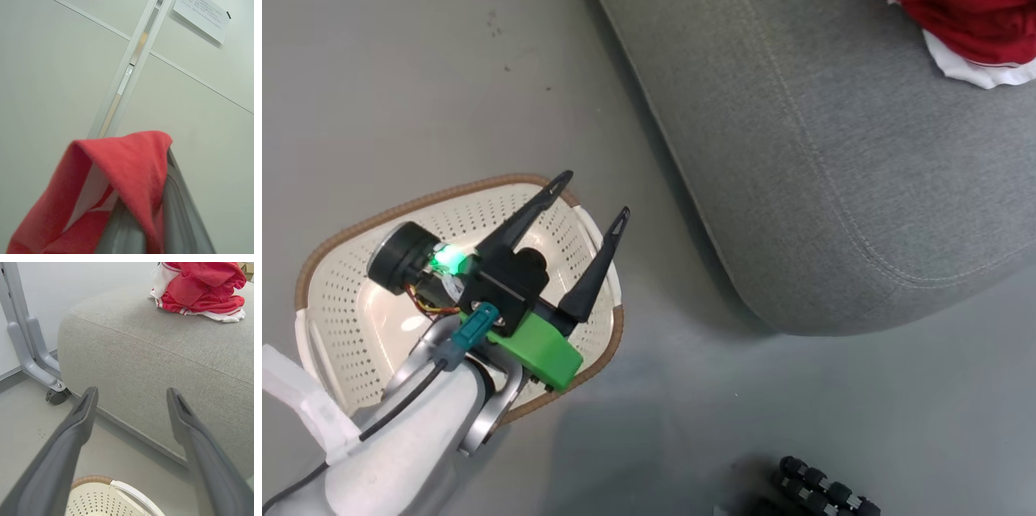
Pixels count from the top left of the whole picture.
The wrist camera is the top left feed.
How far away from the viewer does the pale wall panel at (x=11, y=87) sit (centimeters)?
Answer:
60.4
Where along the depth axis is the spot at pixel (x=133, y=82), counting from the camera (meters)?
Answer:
0.704
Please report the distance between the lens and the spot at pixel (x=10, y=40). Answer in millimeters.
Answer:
614
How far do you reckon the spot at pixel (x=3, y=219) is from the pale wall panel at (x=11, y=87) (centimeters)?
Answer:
41.1
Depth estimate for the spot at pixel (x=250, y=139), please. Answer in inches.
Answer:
31.5
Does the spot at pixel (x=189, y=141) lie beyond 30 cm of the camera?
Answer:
Yep
